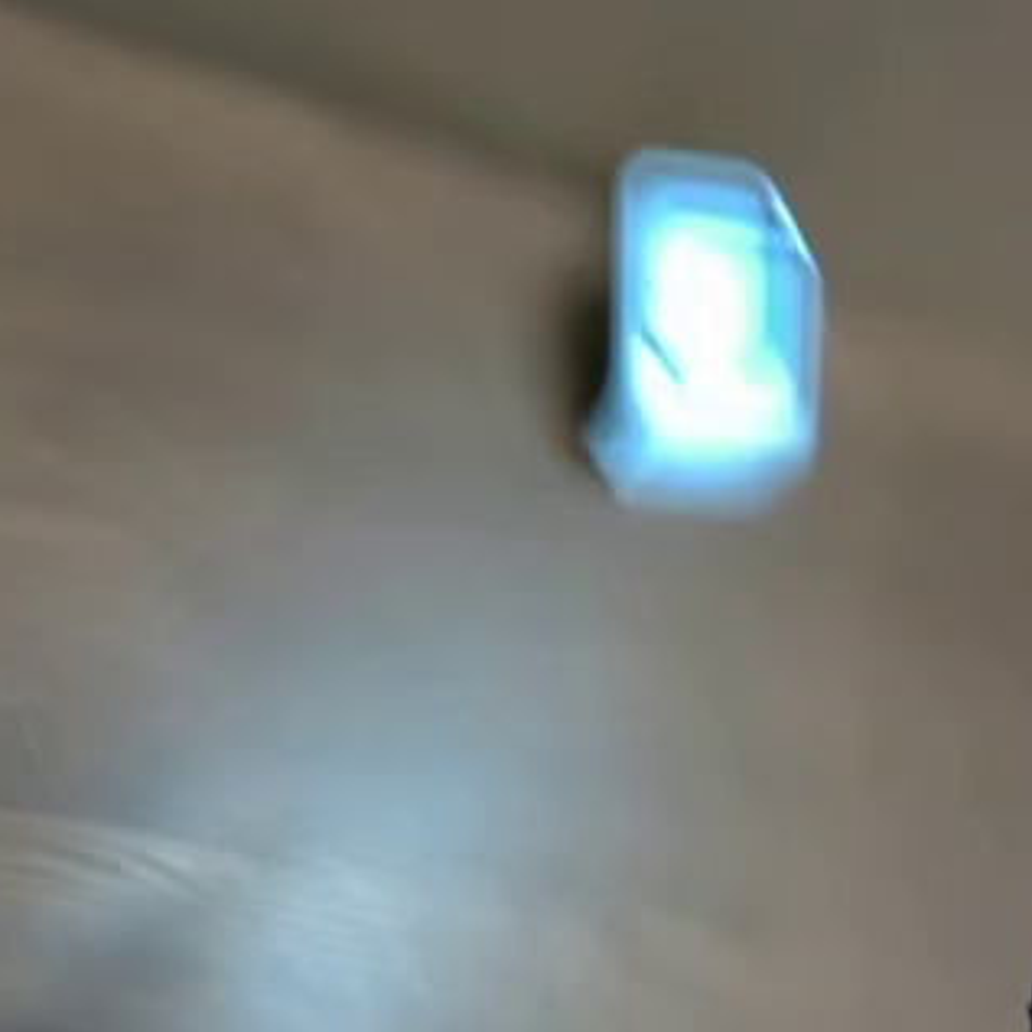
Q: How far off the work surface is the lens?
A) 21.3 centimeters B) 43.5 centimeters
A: B
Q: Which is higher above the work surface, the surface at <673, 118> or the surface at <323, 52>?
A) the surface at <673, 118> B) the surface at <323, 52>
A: A
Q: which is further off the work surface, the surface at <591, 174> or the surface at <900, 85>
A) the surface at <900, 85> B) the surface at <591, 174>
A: A
